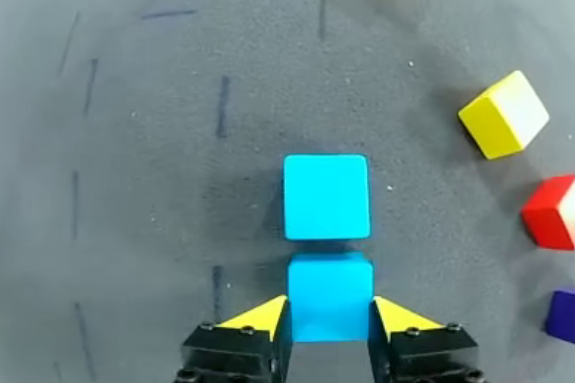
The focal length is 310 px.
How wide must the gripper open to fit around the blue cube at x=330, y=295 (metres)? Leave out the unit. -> 0.029
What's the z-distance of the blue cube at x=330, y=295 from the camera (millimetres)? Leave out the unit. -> 102
